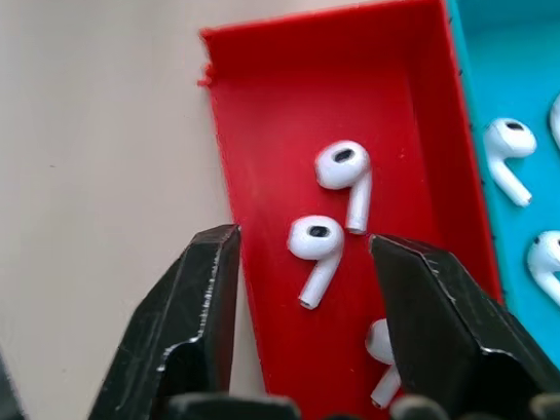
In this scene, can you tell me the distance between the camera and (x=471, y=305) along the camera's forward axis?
0.219 ft

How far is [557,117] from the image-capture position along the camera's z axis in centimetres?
13.6

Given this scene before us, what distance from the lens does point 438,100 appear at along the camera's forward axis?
12.4 centimetres

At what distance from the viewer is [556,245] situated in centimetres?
13.0

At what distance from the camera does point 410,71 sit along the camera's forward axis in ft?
0.448

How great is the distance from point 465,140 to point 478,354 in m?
0.072

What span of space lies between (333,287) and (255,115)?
0.062 metres

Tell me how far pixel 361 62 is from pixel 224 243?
3.56 inches

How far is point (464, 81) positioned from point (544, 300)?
78mm

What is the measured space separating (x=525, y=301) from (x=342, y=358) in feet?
0.212

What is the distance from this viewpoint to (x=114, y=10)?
13.8 cm

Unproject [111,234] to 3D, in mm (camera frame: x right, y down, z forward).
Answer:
(-55, 8, 132)

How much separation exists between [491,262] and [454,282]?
0.162 feet

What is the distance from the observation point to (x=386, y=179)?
0.137 meters

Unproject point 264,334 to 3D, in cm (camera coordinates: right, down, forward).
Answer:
(-0.5, 4.0, 13.0)

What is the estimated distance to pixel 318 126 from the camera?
136 millimetres

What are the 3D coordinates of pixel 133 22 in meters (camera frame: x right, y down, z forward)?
(-0.050, -0.064, 0.138)

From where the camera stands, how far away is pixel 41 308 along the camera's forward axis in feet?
0.424
